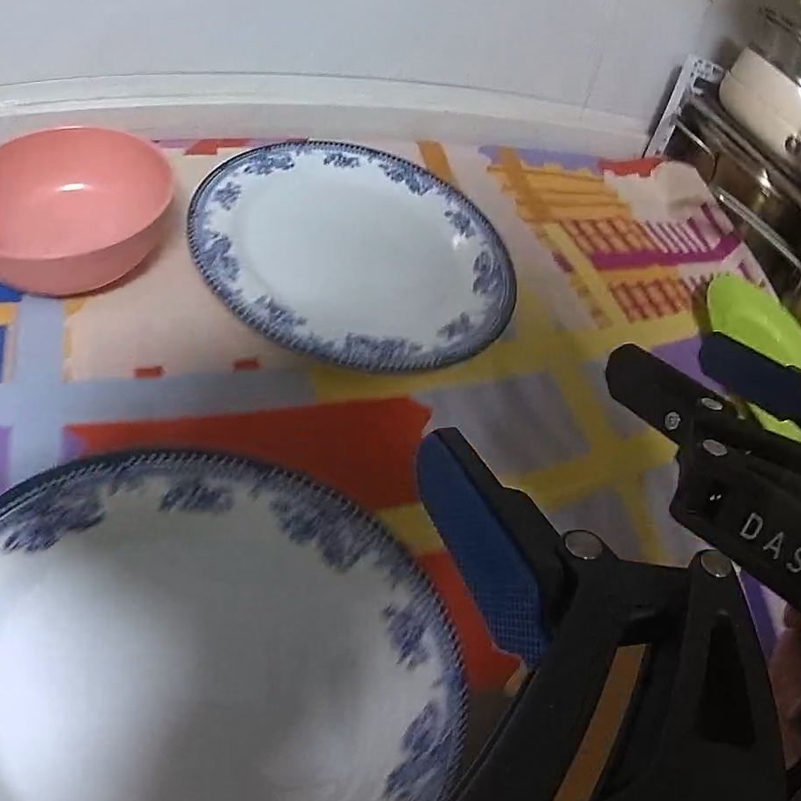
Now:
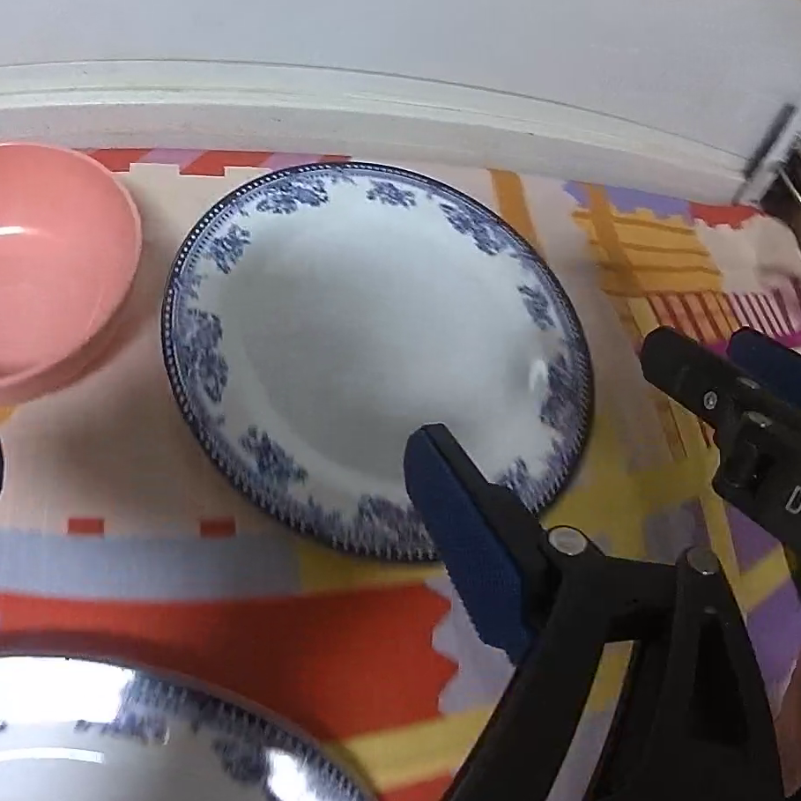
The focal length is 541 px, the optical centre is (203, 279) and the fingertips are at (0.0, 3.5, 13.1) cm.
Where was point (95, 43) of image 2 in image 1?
[119, 61]
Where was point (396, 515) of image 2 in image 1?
[374, 345]
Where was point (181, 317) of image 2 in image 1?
[200, 235]
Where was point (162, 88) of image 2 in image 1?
[169, 95]
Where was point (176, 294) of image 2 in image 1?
[195, 222]
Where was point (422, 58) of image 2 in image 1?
[357, 61]
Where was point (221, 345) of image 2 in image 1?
[232, 251]
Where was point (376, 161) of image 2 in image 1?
[328, 139]
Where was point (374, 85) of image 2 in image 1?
[327, 84]
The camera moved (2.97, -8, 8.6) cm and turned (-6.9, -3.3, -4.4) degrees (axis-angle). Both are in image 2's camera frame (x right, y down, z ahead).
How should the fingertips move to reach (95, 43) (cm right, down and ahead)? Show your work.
Same point in image 1: (119, 61)
Lens distortion: large, but it has little effect on this depth
With the camera's turn undone = (119, 61) rotated by (6.9, 3.3, 4.4) degrees = (167, -22)
Disparity in x = 167 - 95 = 72 px
Pixels from centre = 167 - 203 = -36 px
Depth = (focal length * move right - pixels from centre * move ahead) / disparity = (541 * 2.97 - (-36) * 8.6) / 72 = (1606.77 - (-309.6)) / 72 = 1916.37 / 72 = 26.6 cm
Right of the camera ≈ -5.8 cm
Down from the camera ≈ -12.7 cm
From the fingertips = (right, down, depth) - fingertips = (-5.8, -12.7, 26.6) - (0.0, 3.5, 13.1) = (-5.8, -16.2, 13.5) cm
Between the fingers? no
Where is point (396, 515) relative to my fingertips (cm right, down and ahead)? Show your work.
Same point in image 1: (374, 345)
Lens distortion: too large to triangulate
Estimated depth ≈ 18.2 cm
Right of the camera ≈ 7.3 cm
Down from the camera ≈ 8.9 cm
From the fingertips = (right, down, depth) - fingertips = (7.3, 8.9, 18.2) - (0.0, 3.5, 13.1) = (7.3, 5.4, 5.1) cm
Between the fingers? no
